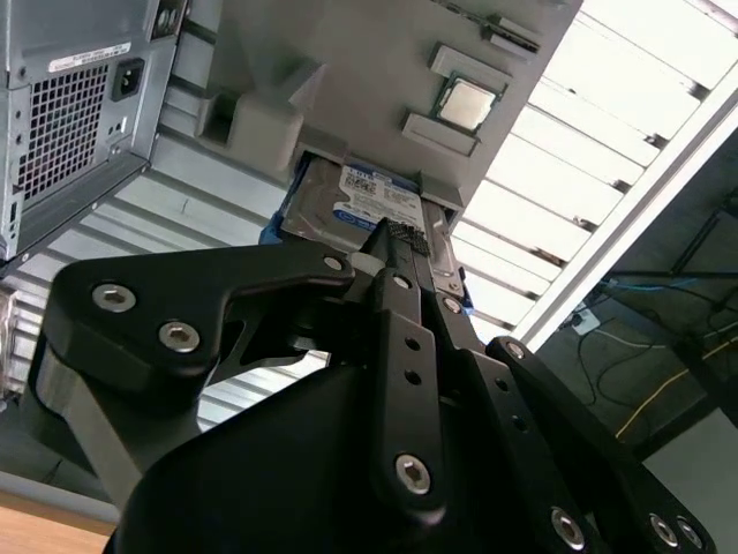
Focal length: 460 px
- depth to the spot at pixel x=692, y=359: 1.36 m
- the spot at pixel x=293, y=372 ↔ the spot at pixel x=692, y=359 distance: 1.39 m
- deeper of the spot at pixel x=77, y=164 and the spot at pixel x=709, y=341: The spot at pixel x=709, y=341
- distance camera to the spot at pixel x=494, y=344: 0.12 m
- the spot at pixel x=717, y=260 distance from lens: 1.27 m
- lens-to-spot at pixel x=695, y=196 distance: 1.21 m
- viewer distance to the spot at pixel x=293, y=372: 0.48 m
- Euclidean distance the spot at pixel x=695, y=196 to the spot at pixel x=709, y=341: 0.51 m
